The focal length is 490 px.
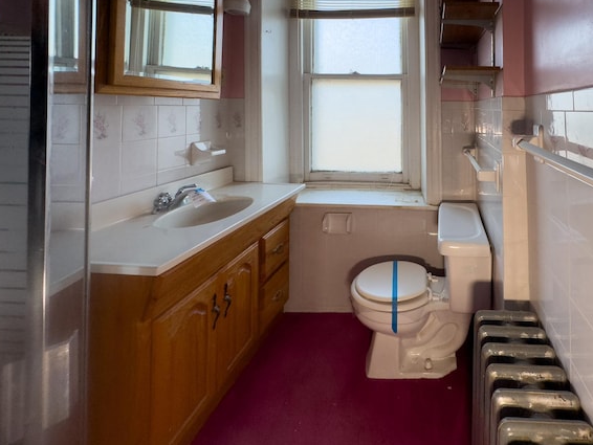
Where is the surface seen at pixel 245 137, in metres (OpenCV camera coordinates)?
(-0.30, -0.50, 2.86)

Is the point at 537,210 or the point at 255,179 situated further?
the point at 255,179

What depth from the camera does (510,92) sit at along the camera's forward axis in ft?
5.48

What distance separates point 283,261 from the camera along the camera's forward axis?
2677 mm

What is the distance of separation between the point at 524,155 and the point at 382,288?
817 millimetres

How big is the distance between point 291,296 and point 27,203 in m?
2.07

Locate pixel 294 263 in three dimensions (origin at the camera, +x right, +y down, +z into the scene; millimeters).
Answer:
(-9, 248, 2941)

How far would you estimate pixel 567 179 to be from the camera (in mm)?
1166

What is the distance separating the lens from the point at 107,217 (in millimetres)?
1803

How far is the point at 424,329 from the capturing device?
87.1 inches

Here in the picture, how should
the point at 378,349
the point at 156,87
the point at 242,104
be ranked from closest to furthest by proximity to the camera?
the point at 156,87, the point at 378,349, the point at 242,104

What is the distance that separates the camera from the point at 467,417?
190 cm

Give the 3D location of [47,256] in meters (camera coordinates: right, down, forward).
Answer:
(-0.55, 0.07, 1.08)

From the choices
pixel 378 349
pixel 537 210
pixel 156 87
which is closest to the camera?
pixel 537 210

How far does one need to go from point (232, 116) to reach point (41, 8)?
1.87 metres

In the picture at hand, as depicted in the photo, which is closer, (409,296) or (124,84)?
(124,84)

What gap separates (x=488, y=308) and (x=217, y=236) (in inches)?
46.4

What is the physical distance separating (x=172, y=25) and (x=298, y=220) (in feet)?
4.37

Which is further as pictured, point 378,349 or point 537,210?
point 378,349

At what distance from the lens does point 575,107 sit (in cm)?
109

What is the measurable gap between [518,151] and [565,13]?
0.55 metres

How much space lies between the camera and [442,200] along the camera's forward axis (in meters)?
2.80

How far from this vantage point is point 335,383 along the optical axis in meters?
2.17
